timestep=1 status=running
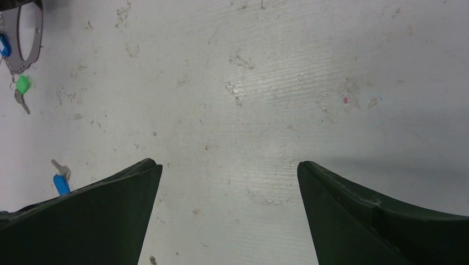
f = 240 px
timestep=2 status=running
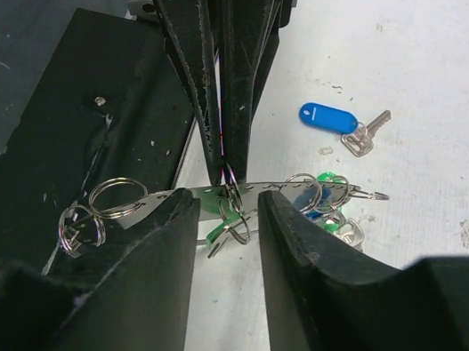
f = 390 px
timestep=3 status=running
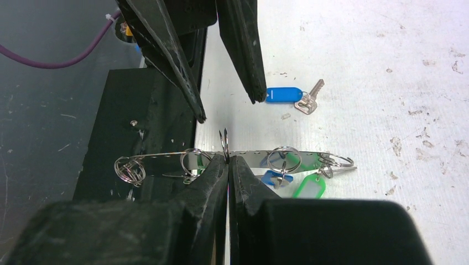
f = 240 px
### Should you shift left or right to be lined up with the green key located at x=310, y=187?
right

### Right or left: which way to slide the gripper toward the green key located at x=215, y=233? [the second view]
left

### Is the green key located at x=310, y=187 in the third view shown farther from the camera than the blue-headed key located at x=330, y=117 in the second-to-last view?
No

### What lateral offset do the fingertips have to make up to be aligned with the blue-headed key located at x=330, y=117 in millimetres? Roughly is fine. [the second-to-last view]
right: 83

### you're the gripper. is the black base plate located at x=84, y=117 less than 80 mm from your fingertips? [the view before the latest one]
No

